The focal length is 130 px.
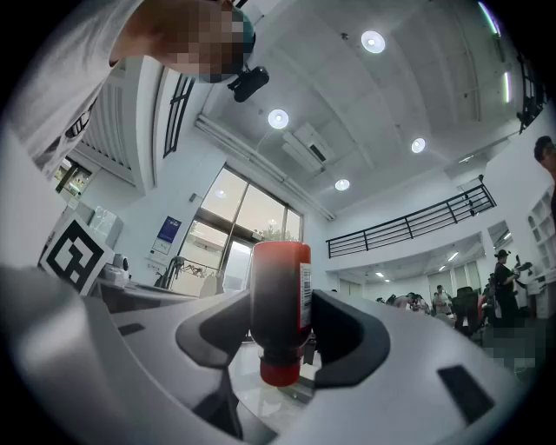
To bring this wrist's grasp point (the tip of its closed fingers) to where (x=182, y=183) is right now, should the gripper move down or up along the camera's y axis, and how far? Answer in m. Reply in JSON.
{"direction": "up", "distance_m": 0.988}

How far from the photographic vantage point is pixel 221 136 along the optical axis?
10.539 feet

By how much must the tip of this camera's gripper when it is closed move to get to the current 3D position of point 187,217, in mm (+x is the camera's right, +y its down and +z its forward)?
(-1938, -217, 2292)

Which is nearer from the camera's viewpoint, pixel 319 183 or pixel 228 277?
pixel 228 277

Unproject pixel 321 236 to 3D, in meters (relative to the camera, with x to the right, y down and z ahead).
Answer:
(1.767, 0.484, 5.474)

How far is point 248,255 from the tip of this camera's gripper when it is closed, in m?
3.478

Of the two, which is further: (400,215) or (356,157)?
(356,157)

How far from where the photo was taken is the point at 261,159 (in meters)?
3.833

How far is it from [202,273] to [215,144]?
11.794 ft

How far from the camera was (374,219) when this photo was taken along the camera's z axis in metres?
4.342

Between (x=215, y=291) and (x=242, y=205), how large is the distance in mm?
2430

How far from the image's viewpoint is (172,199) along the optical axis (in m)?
2.248

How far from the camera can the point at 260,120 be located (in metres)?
3.594

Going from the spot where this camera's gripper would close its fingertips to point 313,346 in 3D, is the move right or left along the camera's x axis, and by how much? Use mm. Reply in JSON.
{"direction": "right", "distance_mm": 247}

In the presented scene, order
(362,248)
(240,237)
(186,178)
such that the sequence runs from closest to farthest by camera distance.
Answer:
(186,178) < (240,237) < (362,248)

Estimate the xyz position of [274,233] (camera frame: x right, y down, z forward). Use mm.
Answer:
(-186, 257, 4281)

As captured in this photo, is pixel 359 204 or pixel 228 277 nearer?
pixel 228 277

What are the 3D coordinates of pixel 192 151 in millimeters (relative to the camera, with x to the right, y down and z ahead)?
(-2309, -1937, 2793)

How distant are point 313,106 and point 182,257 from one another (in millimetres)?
5317

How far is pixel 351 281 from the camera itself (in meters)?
6.383

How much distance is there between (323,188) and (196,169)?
5.167 meters

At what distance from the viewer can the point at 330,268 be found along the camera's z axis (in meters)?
4.852

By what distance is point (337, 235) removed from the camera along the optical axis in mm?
5347

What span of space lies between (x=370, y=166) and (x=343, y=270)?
443.6cm

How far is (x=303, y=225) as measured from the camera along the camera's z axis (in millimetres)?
5303

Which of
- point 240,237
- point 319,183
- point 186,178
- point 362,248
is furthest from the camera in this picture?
point 319,183

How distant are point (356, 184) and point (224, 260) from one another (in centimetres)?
607.2
